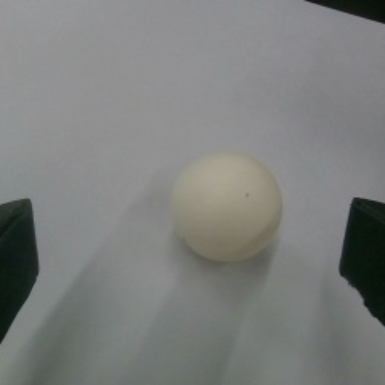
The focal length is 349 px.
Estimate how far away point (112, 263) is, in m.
0.131
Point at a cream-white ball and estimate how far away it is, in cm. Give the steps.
Pixel: (227, 207)
Endpoints: (172, 207), (281, 207)
Size in pixels = 281 − 172 = 109 px
Real size ≈ 3.7 cm
Distance from the camera = focal length × real size / size in pixels = 349 × 3.7 / 109 = 11.8 cm
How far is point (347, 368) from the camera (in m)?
0.114
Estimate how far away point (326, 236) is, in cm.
14.9
